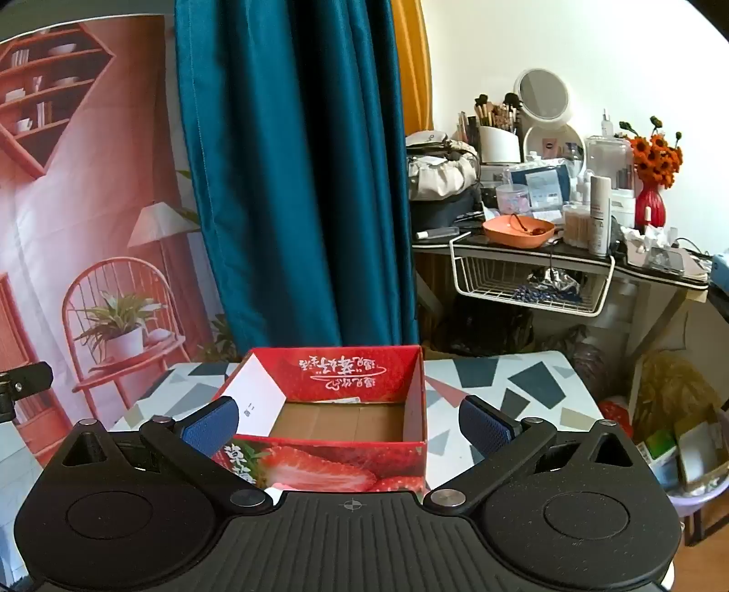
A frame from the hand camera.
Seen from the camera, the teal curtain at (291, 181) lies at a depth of 22 in.
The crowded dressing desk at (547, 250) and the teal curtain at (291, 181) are 20 in apart.
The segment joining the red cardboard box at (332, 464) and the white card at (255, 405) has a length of 9 in.
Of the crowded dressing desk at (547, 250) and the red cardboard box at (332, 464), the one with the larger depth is the crowded dressing desk.
